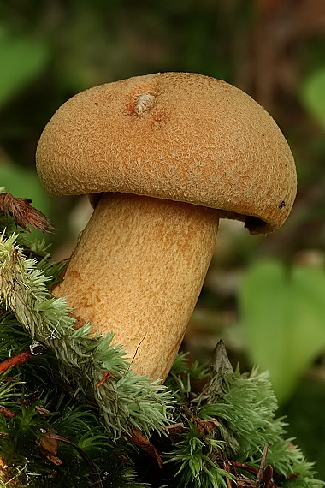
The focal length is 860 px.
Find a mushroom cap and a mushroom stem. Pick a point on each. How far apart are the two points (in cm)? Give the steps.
Mushroom cap: pixel (172, 147), depth ≈ 19.6 cm
Mushroom stem: pixel (142, 274), depth ≈ 21.5 cm
Offset across the image ≈ 3.0 cm
Depth offset = 21.5 - 19.6 = 1.9 cm
Distance = √(offset across the image² + depth offset²) = √(3.0² + 1.9²) = 3.6 cm
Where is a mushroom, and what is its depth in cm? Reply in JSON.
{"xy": [159, 199], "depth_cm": 21.4}
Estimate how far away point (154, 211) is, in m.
0.215
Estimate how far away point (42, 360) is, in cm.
20.4
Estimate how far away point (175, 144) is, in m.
0.196
